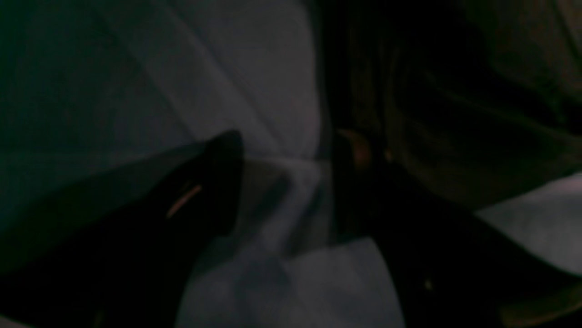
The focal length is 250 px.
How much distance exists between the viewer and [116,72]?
0.10m

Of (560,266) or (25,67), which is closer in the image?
(25,67)

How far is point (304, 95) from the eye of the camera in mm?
130

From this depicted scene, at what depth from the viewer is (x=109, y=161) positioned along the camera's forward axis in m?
0.10

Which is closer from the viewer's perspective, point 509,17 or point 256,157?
point 256,157

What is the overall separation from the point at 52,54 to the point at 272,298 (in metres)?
0.14

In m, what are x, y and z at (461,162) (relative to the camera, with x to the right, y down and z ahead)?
(0.107, -0.003, 0.158)

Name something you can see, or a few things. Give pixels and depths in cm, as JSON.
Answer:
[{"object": "shirt", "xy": [454, 113], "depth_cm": 15.2}]

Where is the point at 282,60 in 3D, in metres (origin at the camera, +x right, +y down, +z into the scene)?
(-0.007, -0.053, 0.125)

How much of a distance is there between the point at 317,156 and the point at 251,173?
3.6 cm

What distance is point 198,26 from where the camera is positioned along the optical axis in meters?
0.11

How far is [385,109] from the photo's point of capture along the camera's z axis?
140mm

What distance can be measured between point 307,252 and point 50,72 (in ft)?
0.45

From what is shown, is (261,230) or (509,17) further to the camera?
(509,17)

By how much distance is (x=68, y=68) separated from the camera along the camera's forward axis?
9.6cm

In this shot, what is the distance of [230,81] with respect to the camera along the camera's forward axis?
0.383 feet

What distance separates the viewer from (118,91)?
102 mm

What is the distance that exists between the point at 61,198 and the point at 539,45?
0.32 metres
